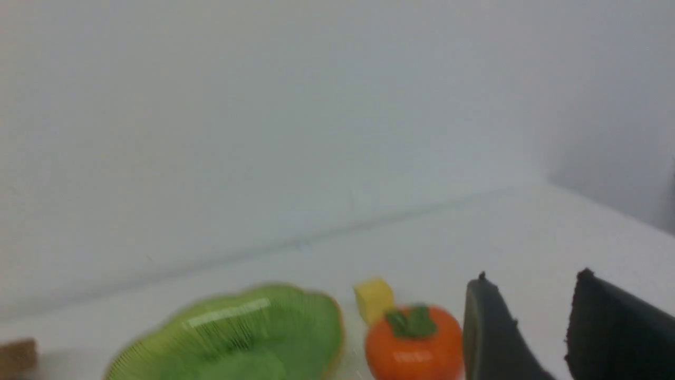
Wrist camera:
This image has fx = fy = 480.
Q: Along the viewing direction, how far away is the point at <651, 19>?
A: 28.5 inches
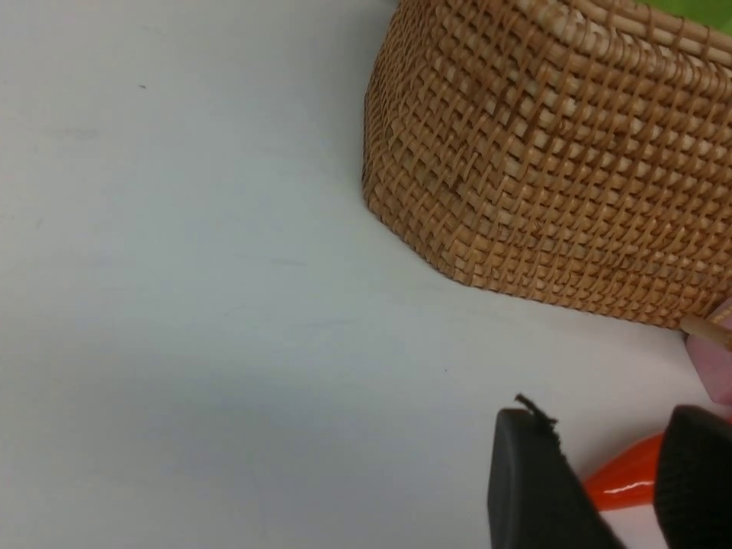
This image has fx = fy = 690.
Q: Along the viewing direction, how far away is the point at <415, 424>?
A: 9.9 inches
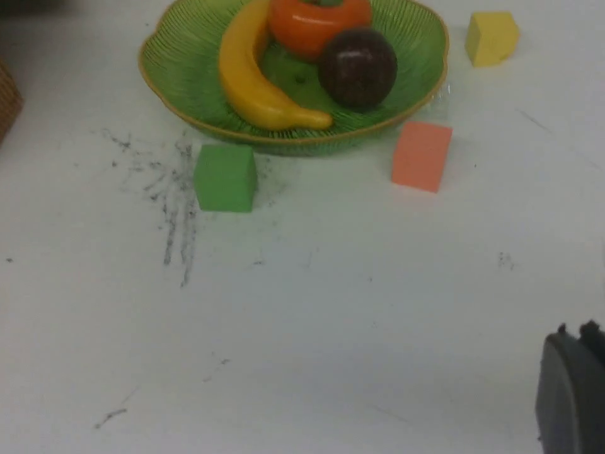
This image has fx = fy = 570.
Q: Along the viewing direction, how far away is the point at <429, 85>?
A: 17.4 inches
